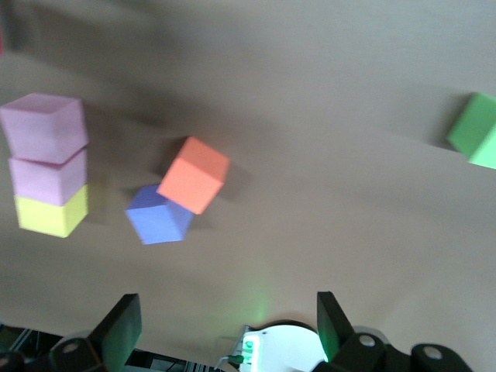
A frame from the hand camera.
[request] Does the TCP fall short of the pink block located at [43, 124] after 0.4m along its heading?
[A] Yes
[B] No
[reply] [B]
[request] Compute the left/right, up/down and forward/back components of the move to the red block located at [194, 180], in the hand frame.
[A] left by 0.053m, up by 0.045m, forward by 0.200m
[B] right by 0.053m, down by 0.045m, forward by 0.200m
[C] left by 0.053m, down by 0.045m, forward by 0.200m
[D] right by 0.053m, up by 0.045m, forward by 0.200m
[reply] [A]
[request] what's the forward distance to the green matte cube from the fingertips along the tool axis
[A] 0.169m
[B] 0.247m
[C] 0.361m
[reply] [A]
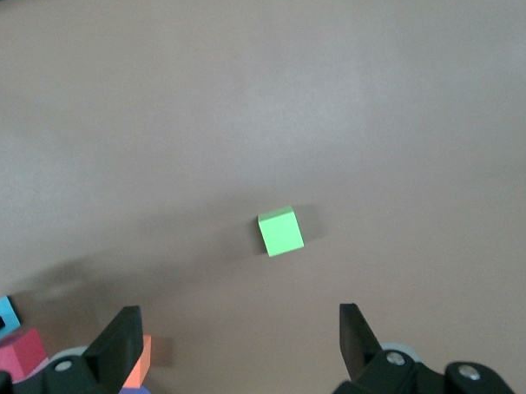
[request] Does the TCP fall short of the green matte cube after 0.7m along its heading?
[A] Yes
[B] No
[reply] [B]
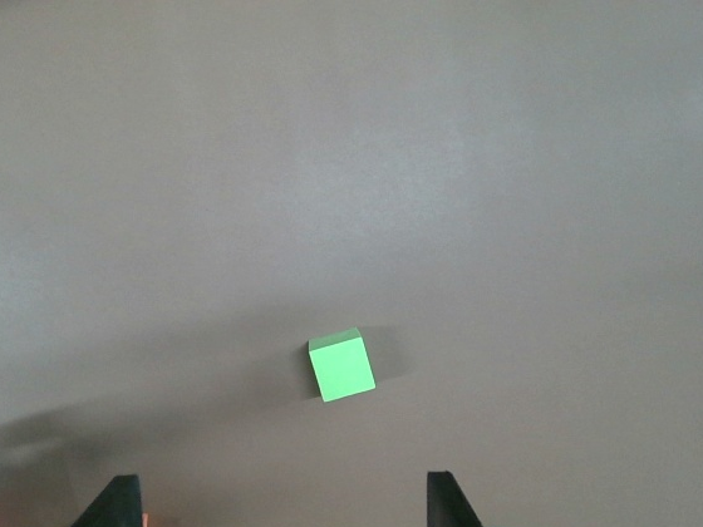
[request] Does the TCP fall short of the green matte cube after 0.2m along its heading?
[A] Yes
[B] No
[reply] [A]
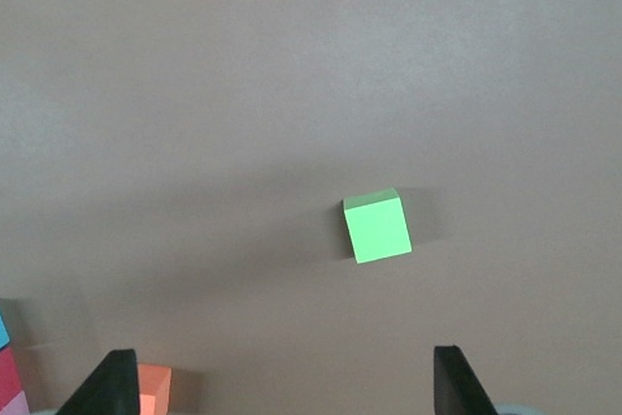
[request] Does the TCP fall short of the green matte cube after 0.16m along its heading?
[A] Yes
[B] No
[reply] [A]
